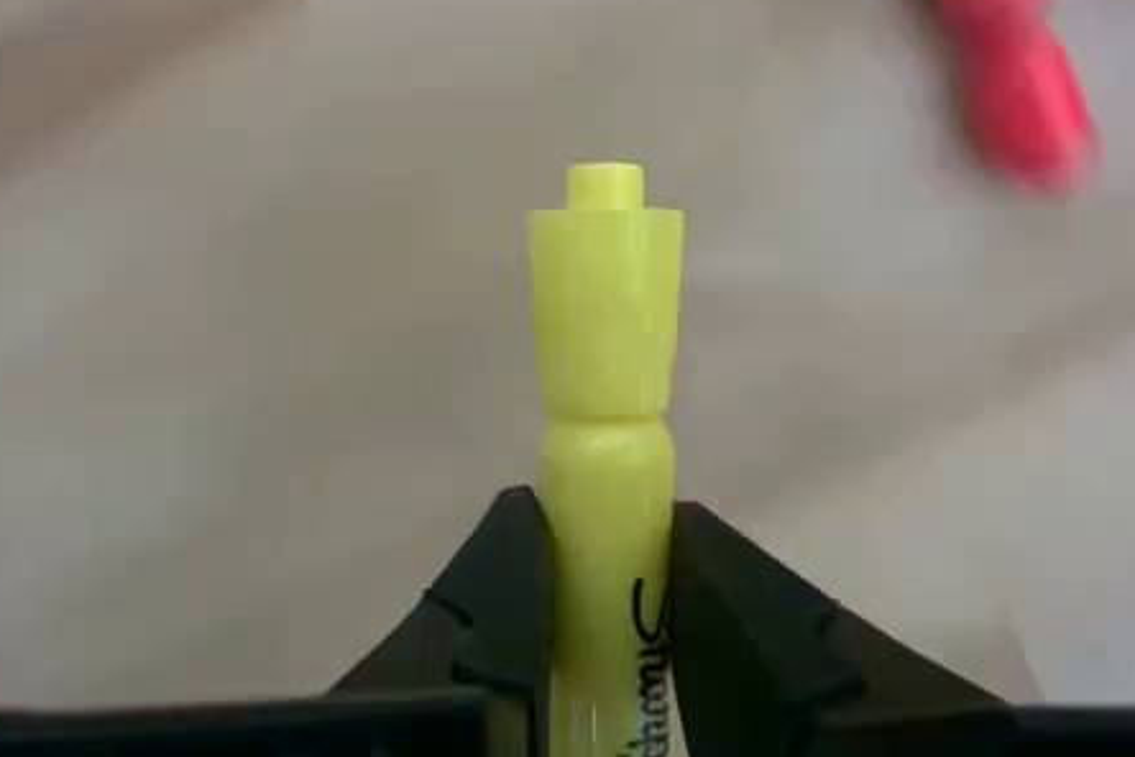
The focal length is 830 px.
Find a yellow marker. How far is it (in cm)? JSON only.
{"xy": [604, 244], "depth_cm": 9.0}
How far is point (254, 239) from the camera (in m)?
0.179
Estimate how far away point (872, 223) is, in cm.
17.4
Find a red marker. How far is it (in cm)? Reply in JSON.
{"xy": [1026, 101], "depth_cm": 15.4}
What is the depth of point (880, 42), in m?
0.165
